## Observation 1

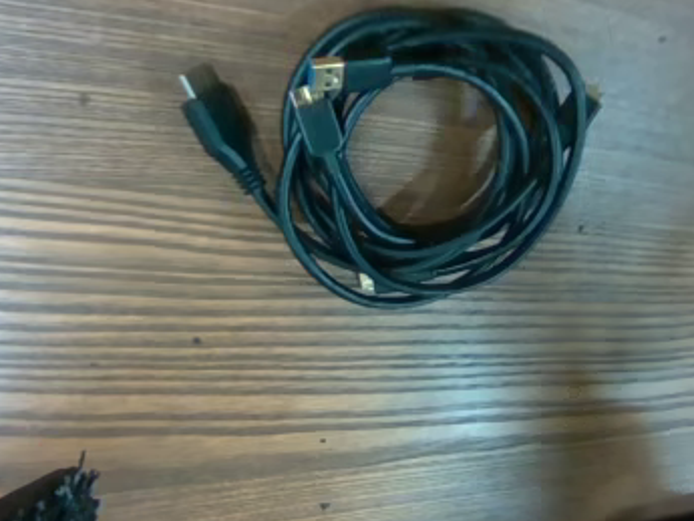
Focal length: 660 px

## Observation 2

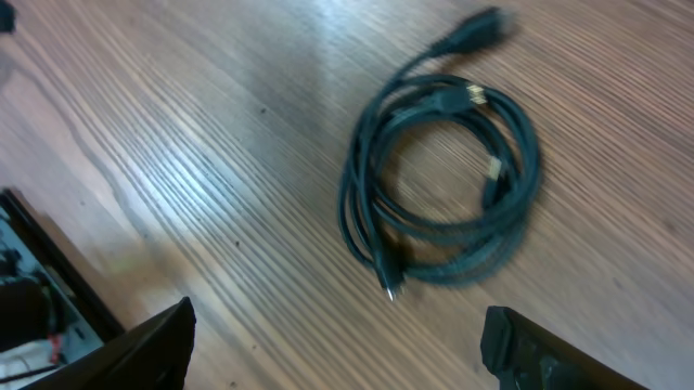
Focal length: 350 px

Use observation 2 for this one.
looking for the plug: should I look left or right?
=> right
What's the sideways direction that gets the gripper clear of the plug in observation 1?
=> right
